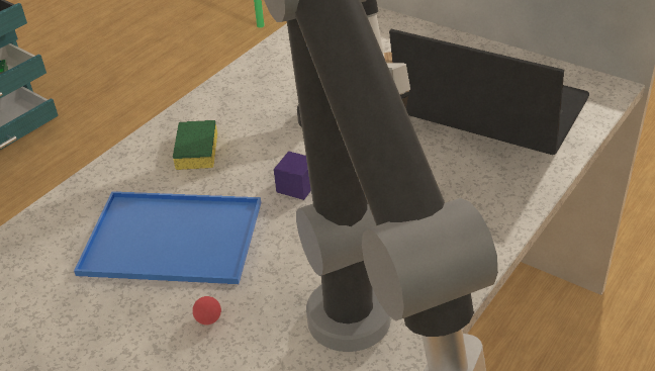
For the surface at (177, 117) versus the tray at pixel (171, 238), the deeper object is the surface at (177, 117).
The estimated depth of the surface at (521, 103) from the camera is 1.50 m.
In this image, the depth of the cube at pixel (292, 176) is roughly 1.47 m.
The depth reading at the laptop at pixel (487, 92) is 1.52 m.
